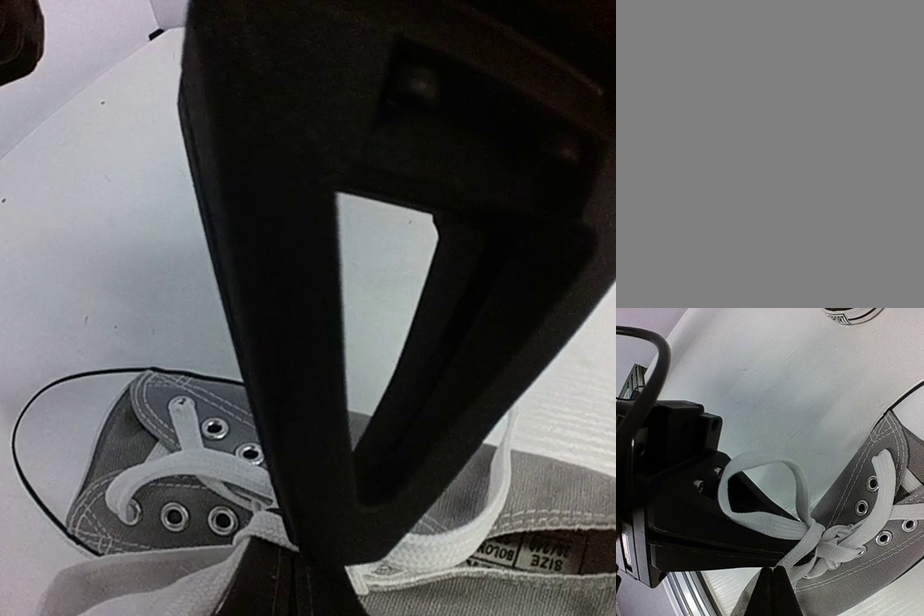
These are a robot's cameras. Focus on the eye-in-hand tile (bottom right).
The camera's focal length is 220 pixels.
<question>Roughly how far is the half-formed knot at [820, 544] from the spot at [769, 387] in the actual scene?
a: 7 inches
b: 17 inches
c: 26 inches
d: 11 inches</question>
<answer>a: 7 inches</answer>
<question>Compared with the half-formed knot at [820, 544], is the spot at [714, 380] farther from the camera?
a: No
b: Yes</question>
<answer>b: Yes</answer>
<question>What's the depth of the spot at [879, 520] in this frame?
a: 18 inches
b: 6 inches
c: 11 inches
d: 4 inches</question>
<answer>d: 4 inches</answer>
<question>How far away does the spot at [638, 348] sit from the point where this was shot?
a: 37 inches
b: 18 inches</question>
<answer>b: 18 inches</answer>
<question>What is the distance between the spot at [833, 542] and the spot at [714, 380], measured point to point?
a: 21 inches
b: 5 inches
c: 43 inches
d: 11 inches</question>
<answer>d: 11 inches</answer>
